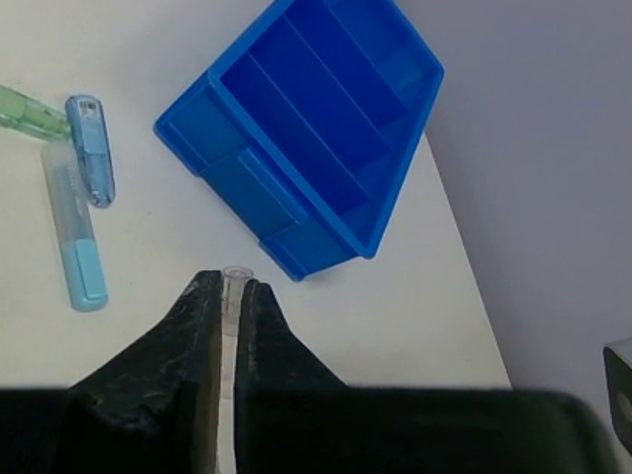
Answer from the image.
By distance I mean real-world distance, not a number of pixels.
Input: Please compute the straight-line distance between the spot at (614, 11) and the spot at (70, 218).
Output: 0.649 metres
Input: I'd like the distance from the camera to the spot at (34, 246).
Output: 0.379 metres
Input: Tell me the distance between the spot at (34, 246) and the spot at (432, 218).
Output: 0.512 metres
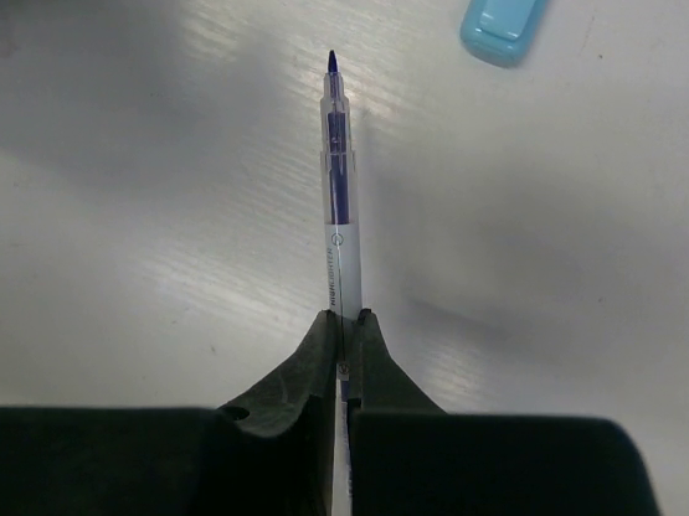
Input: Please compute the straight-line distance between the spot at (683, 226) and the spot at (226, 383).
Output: 0.192 metres
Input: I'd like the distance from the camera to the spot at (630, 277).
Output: 0.181 metres
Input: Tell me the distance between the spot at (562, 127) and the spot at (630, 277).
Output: 0.063 metres
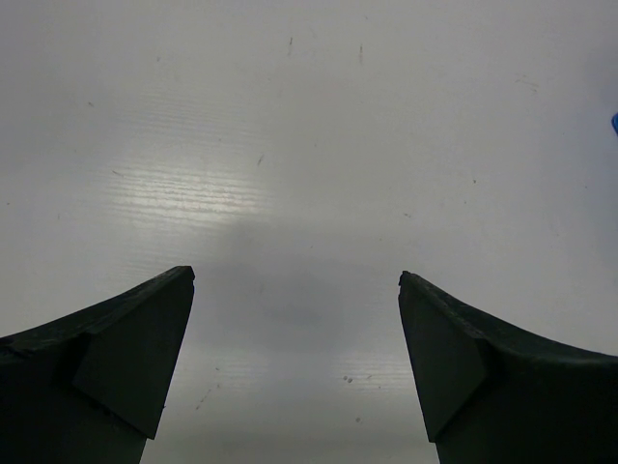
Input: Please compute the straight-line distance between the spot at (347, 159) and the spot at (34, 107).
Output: 0.253 metres
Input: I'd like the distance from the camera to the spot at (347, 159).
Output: 0.339 metres
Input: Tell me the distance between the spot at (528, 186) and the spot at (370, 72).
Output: 0.195 metres
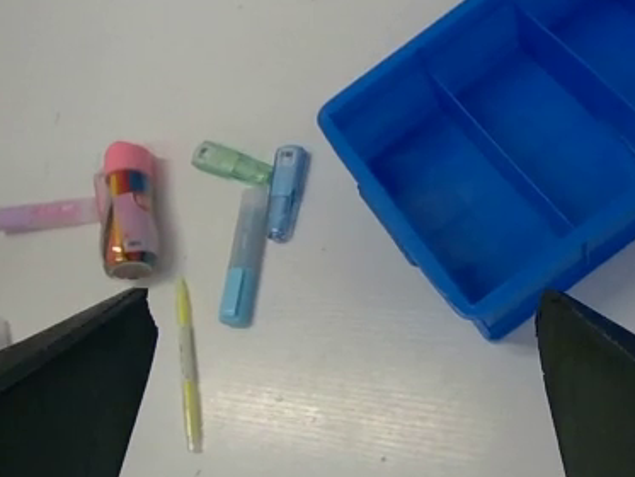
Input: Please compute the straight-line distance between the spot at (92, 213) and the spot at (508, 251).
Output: 0.385 metres
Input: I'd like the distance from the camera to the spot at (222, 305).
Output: 0.541 metres
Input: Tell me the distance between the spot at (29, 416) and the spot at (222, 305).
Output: 0.443 metres
